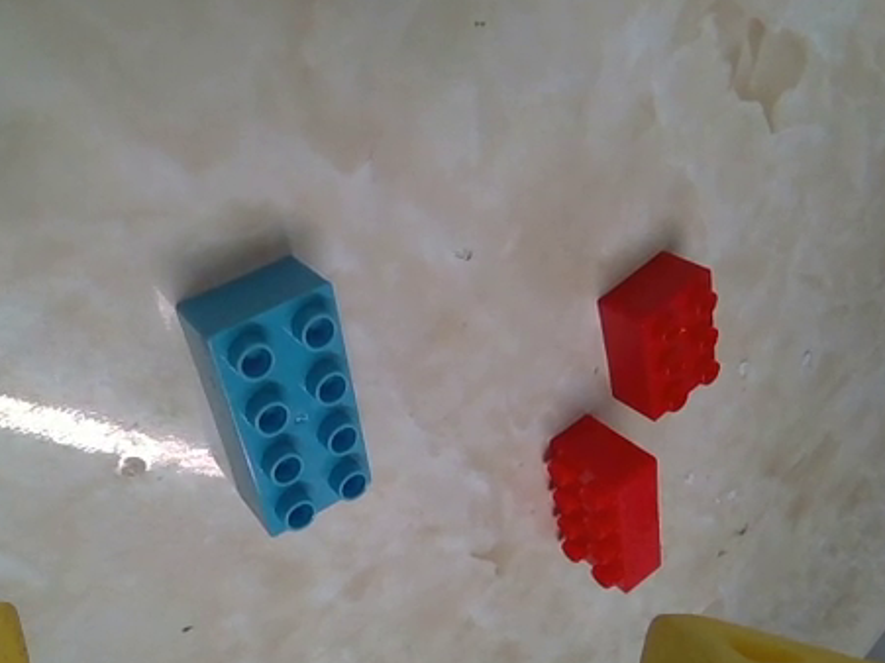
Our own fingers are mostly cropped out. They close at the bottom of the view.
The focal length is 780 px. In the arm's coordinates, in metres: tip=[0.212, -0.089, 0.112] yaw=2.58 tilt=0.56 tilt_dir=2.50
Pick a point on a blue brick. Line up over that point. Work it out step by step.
Blue brick: at (265, 330)
Going straight down, the gripper lands at: (88, 331)
Error right in the picture ≈ 0.034 m
Error up in the picture ≈ 0.000 m
Picture right, in the arm's axes = (cos(yaw), sin(yaw)) = (cos(2.58), sin(2.58)) = (-0.846, 0.533)
Picture up, in the arm's axes = (-sin(yaw), cos(yaw)) = (-0.533, -0.846)
Move = error right × picture right + error up × picture up = 0.034 × (-0.846, 0.533) + 0.000 × (-0.533, -0.846) = (-0.029, 0.018) m
New position = tip + move = (0.212, -0.089) + (-0.029, 0.018) = (0.183, -0.071) m
Length of the move = √((-0.029)² + 0.018²) = 0.034 m
Lined up before moving (within 0.02 m)? 0.034 ≥ 0.02, so no
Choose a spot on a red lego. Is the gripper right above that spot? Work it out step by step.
Red lego: at (658, 314)
Going straight down, the gripper lands at: (88, 331)
Error right in the picture ≈ 0.172 m
Error up in the picture ≈ -0.028 m (measured in the arm's xy plane; from this camera angle, the point appears above the landing spot)
Picture right, in the arm's axes = (cos(yaw), sin(yaw)) = (cos(2.58), sin(2.58)) = (-0.846, 0.533)
Picture up, in the arm's axes = (-sin(yaw), cos(yaw)) = (-0.533, -0.846)
Move = error right × picture right + error up × picture up = 0.172 × (-0.846, 0.533) + (-0.028) × (-0.533, -0.846) = (-0.131, 0.115) m
New position = tip + move = (0.212, -0.089) + (-0.131, 0.115) = (0.081, 0.026) m
Length of the move = √((-0.131)² + 0.115²) = 0.174 m
Lined up (within 0.02 m)? 0.174 ≥ 0.02, so no
